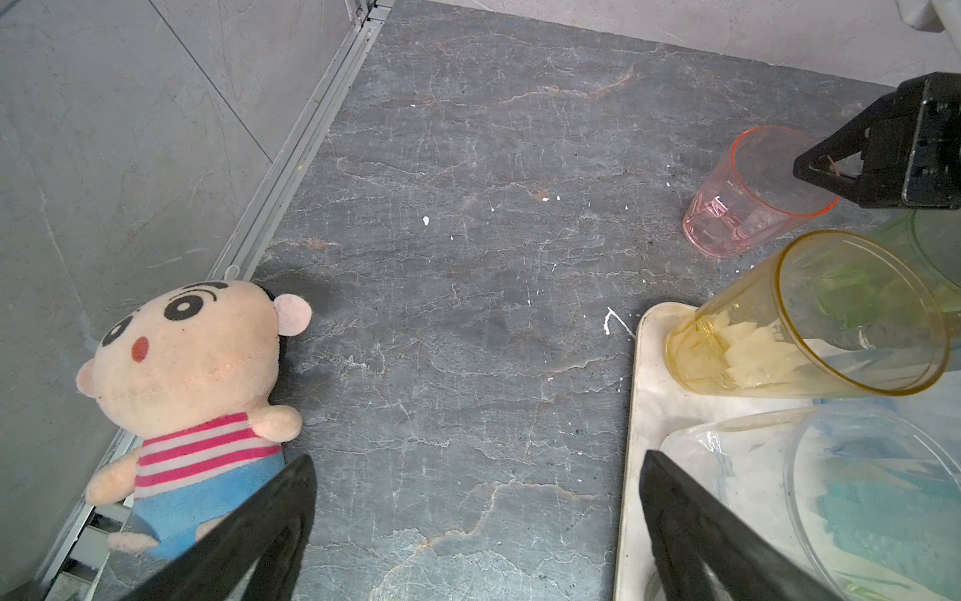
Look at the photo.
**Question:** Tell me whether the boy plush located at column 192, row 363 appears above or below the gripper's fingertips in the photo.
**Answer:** above

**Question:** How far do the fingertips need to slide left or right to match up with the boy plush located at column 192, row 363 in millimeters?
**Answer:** 184 to the left

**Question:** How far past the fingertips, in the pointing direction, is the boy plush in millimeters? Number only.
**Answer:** 110

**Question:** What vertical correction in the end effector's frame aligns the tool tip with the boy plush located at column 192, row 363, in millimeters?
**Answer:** 50 down

